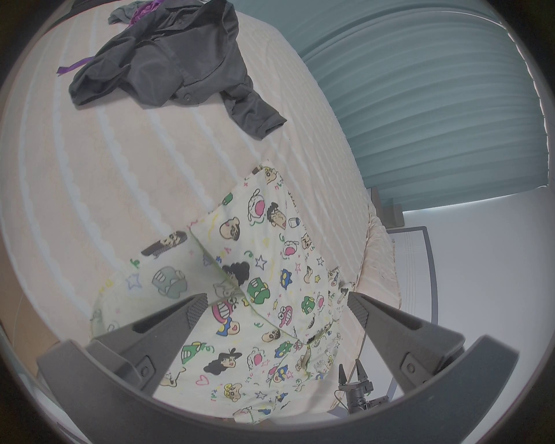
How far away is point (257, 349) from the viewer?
232mm

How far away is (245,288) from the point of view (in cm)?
23.5

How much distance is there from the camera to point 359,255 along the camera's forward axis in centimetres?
69.7

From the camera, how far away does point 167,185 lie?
0.179 m

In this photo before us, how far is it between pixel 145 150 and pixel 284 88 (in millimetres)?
529

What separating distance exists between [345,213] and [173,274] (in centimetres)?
65.4

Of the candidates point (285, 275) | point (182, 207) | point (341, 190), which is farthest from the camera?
point (341, 190)

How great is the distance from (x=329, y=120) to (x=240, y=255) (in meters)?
0.882

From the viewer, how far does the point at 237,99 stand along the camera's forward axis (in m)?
0.261

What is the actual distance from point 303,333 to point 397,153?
59.12 inches

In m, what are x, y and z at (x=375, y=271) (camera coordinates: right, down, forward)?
(0.515, 0.257, 0.671)

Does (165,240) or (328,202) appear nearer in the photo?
(165,240)

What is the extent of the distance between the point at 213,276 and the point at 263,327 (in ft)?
0.487

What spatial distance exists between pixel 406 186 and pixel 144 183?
1818mm

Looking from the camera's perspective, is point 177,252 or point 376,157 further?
point 376,157

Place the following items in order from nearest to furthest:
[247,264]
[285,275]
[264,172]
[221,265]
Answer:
[221,265], [247,264], [264,172], [285,275]

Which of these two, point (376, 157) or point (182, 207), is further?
point (376, 157)

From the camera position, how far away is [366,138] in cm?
108.6

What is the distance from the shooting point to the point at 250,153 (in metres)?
0.293

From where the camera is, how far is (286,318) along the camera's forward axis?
0.949ft

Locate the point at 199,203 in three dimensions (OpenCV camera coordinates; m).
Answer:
(-0.116, -0.029, 0.209)

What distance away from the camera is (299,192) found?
1.288 feet

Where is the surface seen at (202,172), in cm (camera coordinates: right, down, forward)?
(-11.8, -8.0, 21.8)
